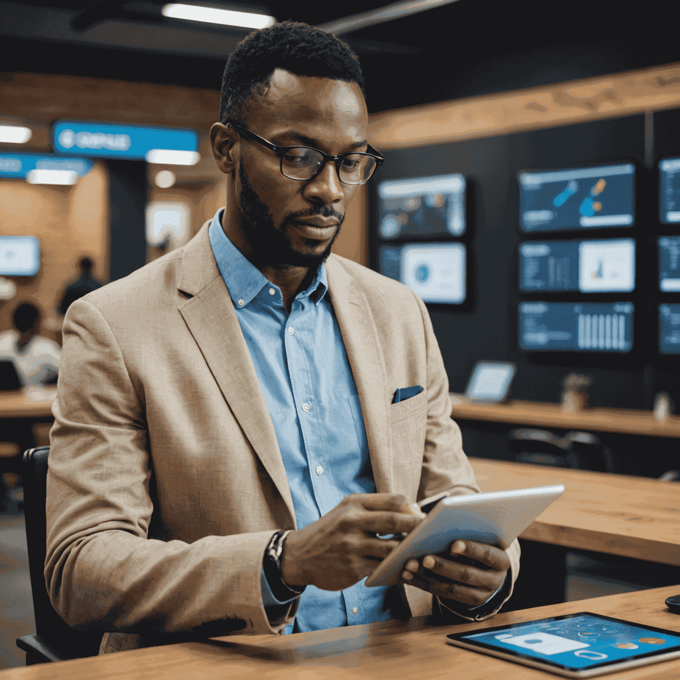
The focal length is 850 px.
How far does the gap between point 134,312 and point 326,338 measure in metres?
0.40

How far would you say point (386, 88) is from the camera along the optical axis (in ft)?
25.6

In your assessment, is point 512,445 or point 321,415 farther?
point 512,445

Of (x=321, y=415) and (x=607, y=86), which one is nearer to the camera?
(x=321, y=415)

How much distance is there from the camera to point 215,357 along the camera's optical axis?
153cm

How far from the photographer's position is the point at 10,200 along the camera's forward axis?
10.5 m

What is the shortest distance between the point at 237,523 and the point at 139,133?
21.5ft

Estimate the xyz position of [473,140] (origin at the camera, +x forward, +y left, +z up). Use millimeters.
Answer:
(7051, -1104, 1649)

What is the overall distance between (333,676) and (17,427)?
5003 millimetres

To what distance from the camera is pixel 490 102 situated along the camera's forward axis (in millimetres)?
6945

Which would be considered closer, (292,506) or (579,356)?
(292,506)

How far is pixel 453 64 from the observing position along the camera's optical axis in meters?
7.17

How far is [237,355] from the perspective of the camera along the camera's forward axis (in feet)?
5.05

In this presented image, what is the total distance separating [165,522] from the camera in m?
1.50

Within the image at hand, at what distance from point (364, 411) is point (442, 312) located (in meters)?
5.72

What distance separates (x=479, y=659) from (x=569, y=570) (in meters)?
2.90

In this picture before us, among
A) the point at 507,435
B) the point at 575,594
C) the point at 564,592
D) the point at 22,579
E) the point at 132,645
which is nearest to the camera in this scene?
the point at 132,645

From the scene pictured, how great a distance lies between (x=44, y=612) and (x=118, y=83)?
6596 millimetres

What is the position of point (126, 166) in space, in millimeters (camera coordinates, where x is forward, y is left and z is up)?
(8734, 2188, 1780)

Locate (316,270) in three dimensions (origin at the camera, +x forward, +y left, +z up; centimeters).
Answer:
(174, 5, 14)

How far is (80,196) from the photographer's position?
10914 millimetres

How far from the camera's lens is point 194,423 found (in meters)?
1.48

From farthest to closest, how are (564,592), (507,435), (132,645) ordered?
1. (507,435)
2. (564,592)
3. (132,645)
